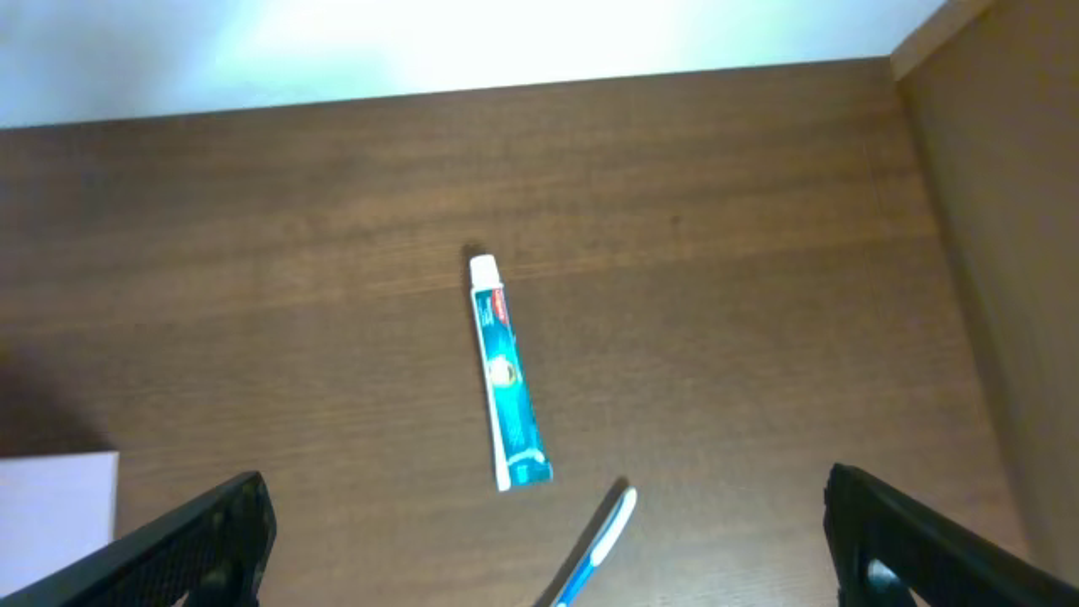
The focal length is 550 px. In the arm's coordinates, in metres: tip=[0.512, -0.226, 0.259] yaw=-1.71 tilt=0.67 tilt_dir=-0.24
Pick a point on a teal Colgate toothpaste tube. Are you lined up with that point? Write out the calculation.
Teal Colgate toothpaste tube: pixel (523, 466)
Going straight down, the gripper lands at: (504, 453)
Offset right in the picture ≈ 0.012 m
Offset up in the picture ≈ -0.007 m
Picture right, in the arm's axes = (cos(yaw), sin(yaw)) = (cos(-1.71), sin(-1.71)) = (-0.139, -0.990)
Picture up, in the arm's axes = (-sin(yaw), cos(yaw)) = (0.990, -0.139)
Move = offset right * picture right + offset up * picture up = 0.012 * (-0.139, -0.990) + (-0.007) * (0.990, -0.139) = (-0.009, -0.011) m
Target = tip + move = (0.512, -0.226) + (-0.009, -0.011) = (0.503, -0.237) m
Length of the move = sqrt((-0.009)^2 + (-0.011)^2) = 0.014 m
Lined up (within 0.02 m)? 0.014 < 0.02, so yes
